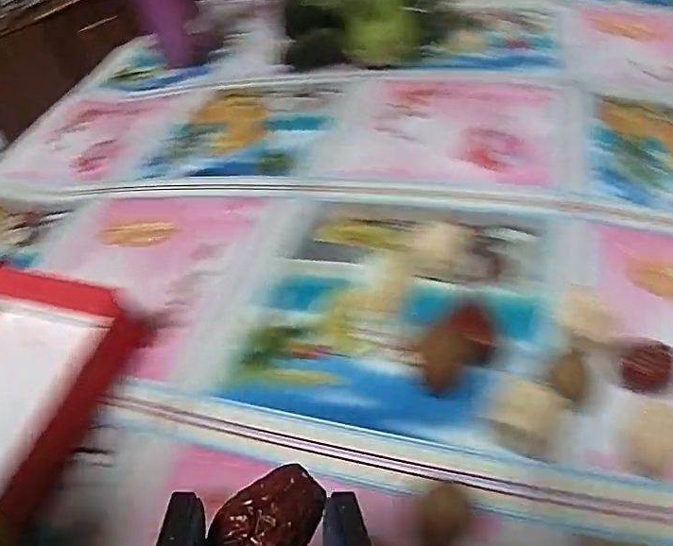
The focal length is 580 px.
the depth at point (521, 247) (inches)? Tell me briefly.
Point (521, 247) sits about 9.9 inches away.

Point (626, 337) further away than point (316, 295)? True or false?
False

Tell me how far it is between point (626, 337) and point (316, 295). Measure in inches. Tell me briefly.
Straight line: 5.2 inches.

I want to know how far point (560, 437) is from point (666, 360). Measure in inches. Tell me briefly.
Estimated: 1.9 inches.

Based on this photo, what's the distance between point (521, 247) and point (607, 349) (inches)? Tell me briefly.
That's roughly 2.6 inches.

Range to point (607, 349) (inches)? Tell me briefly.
It's 7.9 inches away.

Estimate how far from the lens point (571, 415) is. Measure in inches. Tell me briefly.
Roughly 7.4 inches.

